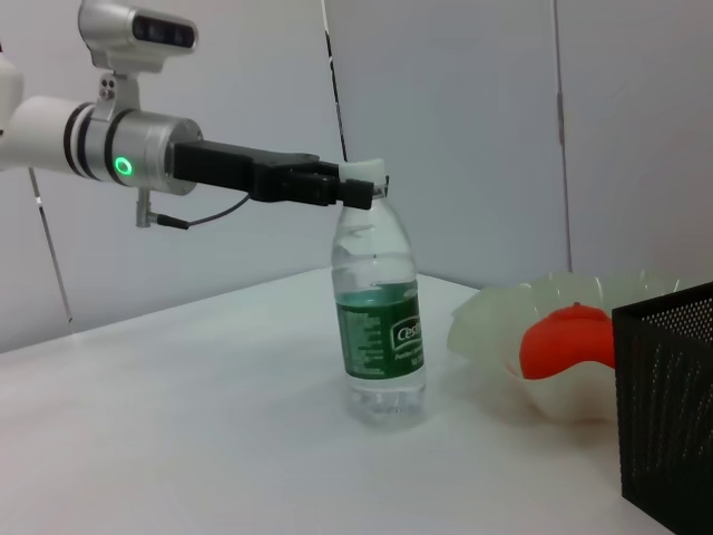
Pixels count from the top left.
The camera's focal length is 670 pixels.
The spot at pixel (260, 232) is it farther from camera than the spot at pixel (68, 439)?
Yep
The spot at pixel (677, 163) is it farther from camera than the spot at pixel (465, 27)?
Nope
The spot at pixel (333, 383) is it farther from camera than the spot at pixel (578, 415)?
Yep
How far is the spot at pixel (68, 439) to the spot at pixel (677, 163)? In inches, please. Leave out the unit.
20.9
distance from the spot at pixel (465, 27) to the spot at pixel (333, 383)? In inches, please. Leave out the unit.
15.4
